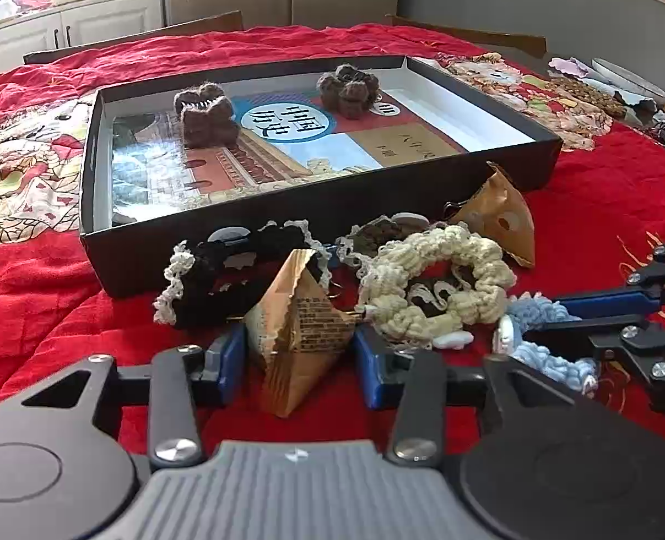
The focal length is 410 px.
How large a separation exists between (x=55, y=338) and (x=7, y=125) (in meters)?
0.333

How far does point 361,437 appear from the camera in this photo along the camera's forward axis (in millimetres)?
142

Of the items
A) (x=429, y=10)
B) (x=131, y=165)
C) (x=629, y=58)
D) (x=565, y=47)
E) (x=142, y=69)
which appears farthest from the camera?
(x=429, y=10)

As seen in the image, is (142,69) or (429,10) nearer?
(142,69)

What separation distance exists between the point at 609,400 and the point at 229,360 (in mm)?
171

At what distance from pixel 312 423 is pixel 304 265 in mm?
58

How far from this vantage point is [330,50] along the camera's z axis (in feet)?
1.755

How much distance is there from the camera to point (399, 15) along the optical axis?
4.928ft

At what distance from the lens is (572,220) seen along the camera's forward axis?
10.29 inches

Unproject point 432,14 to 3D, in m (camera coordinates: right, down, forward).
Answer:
(0.414, -0.985, 1.349)

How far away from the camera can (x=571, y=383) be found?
0.142m

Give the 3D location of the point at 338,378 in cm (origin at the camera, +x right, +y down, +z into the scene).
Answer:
(0.3, 4.3, 15.8)

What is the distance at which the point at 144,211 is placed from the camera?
0.719 ft

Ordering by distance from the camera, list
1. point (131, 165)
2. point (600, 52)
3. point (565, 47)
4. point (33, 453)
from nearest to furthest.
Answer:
point (33, 453) → point (131, 165) → point (600, 52) → point (565, 47)

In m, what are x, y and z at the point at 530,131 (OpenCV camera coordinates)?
(0.163, -0.108, 0.292)

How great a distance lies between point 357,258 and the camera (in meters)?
0.196

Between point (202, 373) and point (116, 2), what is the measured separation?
1836mm

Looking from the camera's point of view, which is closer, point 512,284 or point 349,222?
point 512,284

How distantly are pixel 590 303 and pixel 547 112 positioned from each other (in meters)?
0.361

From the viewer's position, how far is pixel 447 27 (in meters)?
0.848

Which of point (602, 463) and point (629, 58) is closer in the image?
point (602, 463)

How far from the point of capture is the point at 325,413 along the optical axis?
147 millimetres

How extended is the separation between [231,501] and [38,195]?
0.888ft
